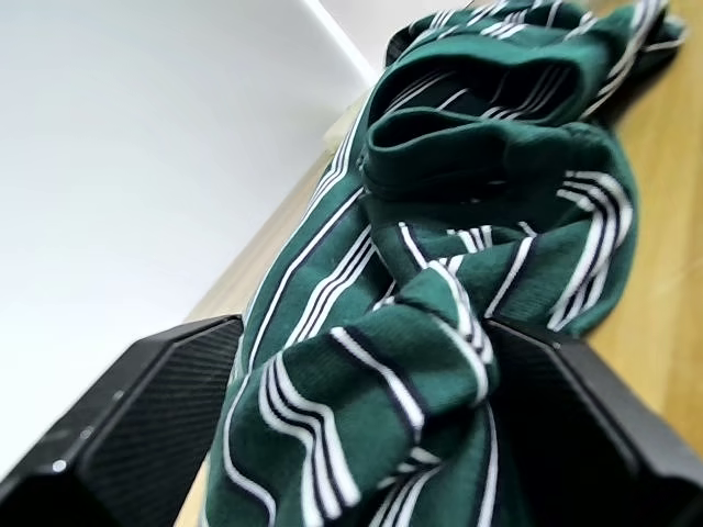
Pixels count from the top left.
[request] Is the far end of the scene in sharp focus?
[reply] No, slightly blurry
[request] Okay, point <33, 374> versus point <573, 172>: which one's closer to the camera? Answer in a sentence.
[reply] Point <573, 172> is nearer the lens.
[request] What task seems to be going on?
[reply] Handling or folding a garment
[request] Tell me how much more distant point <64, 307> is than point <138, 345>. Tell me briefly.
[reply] Something like 43.2 centimetres.
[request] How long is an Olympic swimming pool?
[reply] An Olympic swimming pool is 50 metres long.
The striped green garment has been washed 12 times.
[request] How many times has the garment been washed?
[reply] 12 times
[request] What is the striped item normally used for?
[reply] Wearing as clothing
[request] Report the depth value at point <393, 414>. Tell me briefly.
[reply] Somewhere near 7.0 centimetres.
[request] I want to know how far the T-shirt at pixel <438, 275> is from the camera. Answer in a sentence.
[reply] The camera is 8.1 centimetres from the T-shirt at pixel <438, 275>.
